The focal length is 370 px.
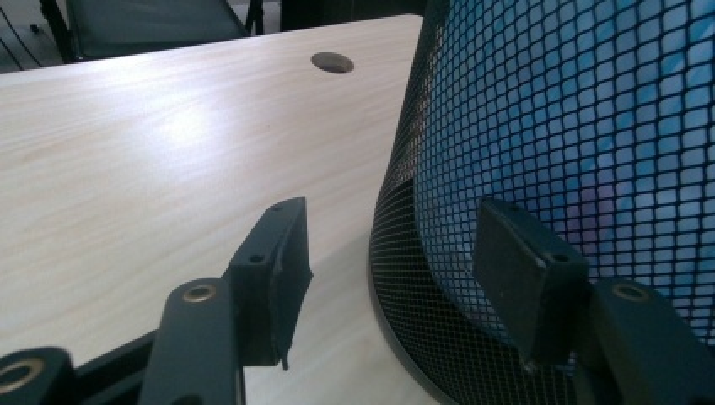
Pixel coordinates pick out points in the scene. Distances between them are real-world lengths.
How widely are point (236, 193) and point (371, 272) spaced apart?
10.7 centimetres

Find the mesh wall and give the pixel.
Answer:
(572, 127)

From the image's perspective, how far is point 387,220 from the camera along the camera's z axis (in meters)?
0.203

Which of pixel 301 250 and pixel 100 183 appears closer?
pixel 301 250

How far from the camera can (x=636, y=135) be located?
0.280 feet

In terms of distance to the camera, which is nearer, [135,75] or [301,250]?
[301,250]

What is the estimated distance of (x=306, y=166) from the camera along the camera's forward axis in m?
0.283

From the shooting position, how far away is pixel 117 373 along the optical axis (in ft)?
0.204

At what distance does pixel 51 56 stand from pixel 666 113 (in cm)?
147.4

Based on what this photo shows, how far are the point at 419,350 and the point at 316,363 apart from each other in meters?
0.053

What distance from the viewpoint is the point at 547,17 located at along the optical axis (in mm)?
90

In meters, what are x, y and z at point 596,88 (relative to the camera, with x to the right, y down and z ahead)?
(0.058, -0.028, 0.088)

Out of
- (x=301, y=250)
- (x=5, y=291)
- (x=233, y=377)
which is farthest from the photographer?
(x=5, y=291)

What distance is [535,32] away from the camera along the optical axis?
0.094 metres

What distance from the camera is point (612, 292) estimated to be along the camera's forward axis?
6.9 centimetres

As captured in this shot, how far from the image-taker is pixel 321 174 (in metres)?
0.279

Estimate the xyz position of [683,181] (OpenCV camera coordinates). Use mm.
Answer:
(74, -5, 82)

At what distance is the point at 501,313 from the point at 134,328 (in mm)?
173
